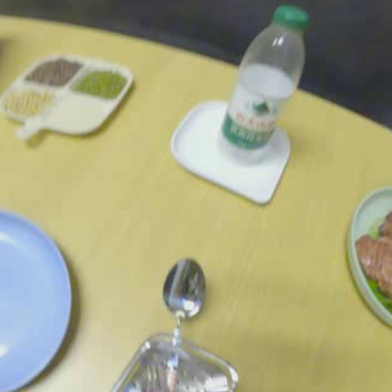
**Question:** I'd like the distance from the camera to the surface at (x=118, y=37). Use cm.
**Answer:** ~63.1 centimetres

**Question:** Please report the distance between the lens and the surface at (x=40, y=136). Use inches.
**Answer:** ~18.9 inches

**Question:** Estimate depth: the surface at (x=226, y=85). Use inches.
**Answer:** ~22.7 inches

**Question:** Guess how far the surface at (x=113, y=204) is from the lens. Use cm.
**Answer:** ~43.2 centimetres

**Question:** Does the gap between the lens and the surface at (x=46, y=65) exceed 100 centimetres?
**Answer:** no

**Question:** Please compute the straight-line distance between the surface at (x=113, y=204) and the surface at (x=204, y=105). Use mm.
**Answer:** ~205 millimetres

